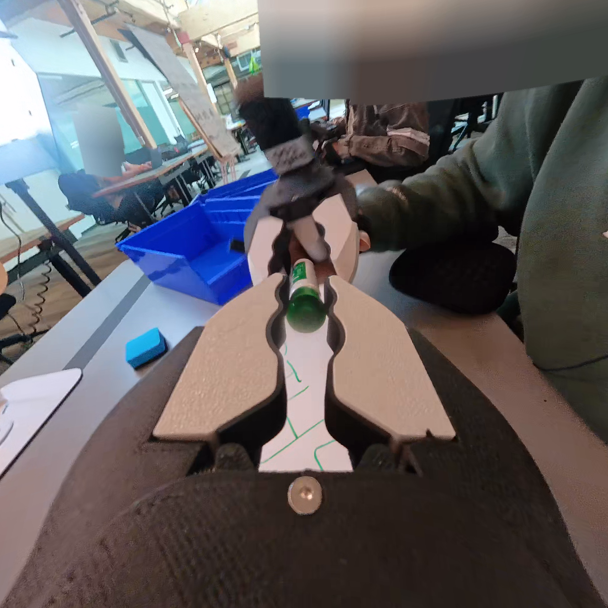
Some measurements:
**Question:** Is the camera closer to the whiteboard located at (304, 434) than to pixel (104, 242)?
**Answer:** yes

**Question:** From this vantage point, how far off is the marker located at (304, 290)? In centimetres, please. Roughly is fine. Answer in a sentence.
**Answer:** In camera coordinates, the marker located at (304, 290) has a depth of 13 cm.

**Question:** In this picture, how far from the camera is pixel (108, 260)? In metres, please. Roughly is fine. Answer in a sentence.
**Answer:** From the viewpoint of this photo, pixel (108, 260) is 3.65 m away.

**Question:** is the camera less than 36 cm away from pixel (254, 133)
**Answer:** yes

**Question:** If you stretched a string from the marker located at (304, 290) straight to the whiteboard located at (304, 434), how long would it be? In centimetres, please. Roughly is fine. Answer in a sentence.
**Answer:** The segment joining the marker located at (304, 290) and the whiteboard located at (304, 434) has a length of 17 cm.

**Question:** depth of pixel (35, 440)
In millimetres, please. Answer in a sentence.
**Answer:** The estimated depth of pixel (35, 440) from the camera is 350 mm.

